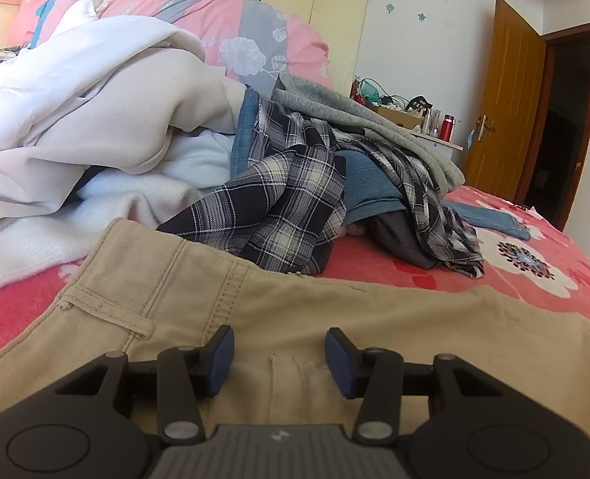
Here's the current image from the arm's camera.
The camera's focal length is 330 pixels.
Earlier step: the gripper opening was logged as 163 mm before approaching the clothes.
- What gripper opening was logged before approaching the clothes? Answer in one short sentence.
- The logged gripper opening was 163 mm.
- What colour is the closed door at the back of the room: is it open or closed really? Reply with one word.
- Open
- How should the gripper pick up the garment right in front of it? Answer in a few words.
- Pinch a fabric fold gently
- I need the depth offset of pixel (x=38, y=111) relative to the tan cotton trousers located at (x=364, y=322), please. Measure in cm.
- about 3.5 centimeters
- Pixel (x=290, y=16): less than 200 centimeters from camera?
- yes
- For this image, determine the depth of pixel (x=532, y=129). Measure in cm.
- about 223.6 centimeters
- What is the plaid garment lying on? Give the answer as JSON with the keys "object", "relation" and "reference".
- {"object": "plaid garment", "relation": "on", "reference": "bed"}
